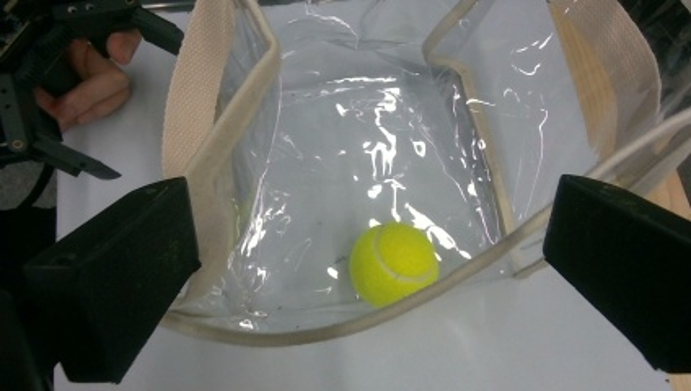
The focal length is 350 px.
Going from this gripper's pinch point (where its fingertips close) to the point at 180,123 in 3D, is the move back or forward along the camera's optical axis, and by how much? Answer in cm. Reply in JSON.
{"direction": "forward", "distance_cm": 6.1}

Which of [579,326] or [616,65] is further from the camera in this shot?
[579,326]

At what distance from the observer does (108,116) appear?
1.047 ft

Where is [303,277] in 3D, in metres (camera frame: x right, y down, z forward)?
(-0.034, 0.069, 0.299)

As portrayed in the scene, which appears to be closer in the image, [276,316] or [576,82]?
[276,316]

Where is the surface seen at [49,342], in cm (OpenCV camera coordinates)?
(-4.6, 2.3, 5.5)

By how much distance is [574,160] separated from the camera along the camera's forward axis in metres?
0.333

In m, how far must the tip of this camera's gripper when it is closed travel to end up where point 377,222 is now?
0.202

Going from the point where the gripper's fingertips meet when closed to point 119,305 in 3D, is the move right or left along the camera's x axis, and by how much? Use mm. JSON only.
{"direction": "left", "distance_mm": 48}

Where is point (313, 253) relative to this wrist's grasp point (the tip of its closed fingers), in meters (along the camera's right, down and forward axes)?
(-0.035, 0.041, 0.192)

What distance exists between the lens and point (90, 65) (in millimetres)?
273

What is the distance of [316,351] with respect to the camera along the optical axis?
287 mm

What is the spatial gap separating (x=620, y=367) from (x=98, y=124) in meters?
0.502

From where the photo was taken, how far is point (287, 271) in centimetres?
30.0

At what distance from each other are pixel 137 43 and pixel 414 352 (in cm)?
31.9

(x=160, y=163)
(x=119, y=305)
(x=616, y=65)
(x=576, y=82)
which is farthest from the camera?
(x=576, y=82)

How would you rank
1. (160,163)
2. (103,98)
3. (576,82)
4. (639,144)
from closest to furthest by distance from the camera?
(639,144), (103,98), (160,163), (576,82)

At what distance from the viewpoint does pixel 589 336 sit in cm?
30.1

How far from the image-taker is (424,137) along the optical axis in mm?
334

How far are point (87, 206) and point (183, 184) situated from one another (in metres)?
0.287

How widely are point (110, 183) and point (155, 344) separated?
0.471 ft

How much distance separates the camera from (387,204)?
0.317 meters

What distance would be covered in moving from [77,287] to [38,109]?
0.247m

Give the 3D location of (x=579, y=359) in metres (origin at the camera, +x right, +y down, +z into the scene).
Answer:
(0.199, 0.138, 0.297)

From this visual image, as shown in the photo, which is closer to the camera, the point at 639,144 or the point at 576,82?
the point at 639,144

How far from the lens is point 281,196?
1.032 feet

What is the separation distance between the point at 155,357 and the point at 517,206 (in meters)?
0.332
